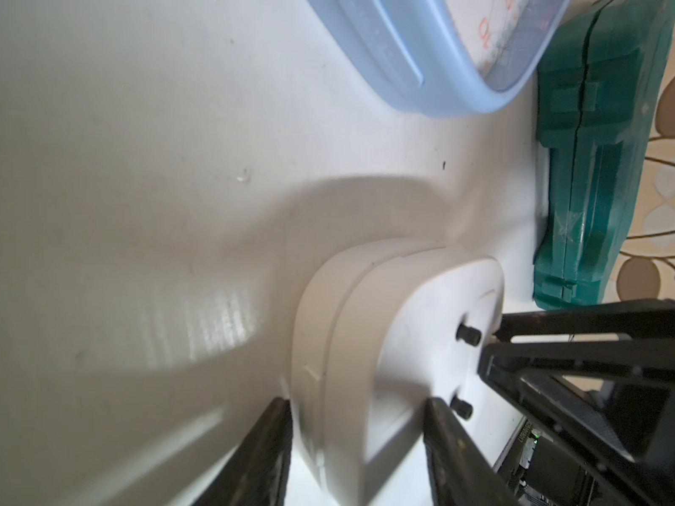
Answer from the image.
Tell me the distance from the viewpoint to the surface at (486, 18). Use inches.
3.3 in
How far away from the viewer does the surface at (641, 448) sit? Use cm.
10.2 cm
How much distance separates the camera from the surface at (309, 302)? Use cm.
9.4 cm
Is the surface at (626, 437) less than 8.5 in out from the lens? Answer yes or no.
Yes
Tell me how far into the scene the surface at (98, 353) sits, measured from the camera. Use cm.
6.7 cm
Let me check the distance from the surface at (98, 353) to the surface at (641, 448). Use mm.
183 mm
